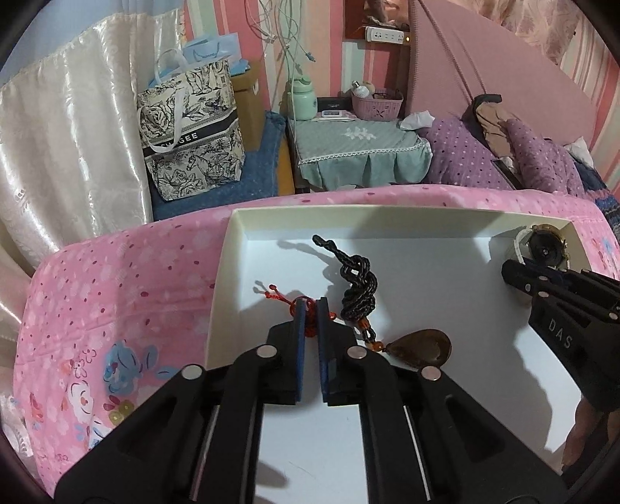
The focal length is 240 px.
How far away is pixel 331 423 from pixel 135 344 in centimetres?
13.0

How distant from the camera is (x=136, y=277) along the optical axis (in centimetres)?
14.5

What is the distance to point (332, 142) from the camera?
731 mm

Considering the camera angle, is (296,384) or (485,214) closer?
(296,384)

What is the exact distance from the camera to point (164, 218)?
0.554 meters

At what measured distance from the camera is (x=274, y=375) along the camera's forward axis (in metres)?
0.070

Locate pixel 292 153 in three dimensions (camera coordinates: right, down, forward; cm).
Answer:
(-5.7, -31.6, 76.2)

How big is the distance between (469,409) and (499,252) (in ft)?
0.538

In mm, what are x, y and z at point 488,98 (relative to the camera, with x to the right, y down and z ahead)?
(756, -633, 649)

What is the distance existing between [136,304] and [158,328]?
1.01 inches

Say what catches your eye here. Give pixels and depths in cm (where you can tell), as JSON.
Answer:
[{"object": "floral paper bag", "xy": [190, 131], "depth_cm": 45.0}, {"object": "red cord", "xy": [307, 323]}, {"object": "black braided cord", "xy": [358, 287]}, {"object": "white box", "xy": [232, 248], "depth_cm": 13.6}, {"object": "brown teardrop pendant", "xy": [424, 347], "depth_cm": 11.6}, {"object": "pink bed cover", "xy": [116, 310], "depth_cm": 13.0}]

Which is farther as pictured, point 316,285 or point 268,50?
point 268,50

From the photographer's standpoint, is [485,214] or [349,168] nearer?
[485,214]

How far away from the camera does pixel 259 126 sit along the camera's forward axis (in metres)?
0.726

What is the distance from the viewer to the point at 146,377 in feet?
0.359

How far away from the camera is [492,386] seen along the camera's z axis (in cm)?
10.5

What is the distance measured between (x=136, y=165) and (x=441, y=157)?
0.828 metres

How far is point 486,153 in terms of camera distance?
2.090ft
